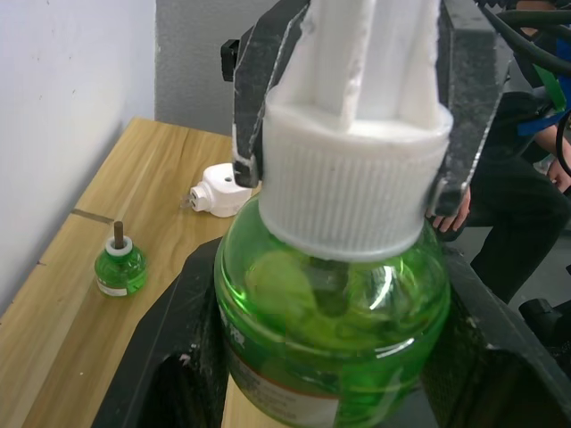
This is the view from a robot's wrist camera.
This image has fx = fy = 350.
- Which one's nearer, the spot at pixel (25,341) or the spot at pixel (244,221)?
- the spot at pixel (244,221)
- Find the mosquito repellent heater and give the pixel.
- (219,189)
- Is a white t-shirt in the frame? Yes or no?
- no
- For this image, determine the depth of the spot at pixel (35,293). No need to be exact.
- 30 cm
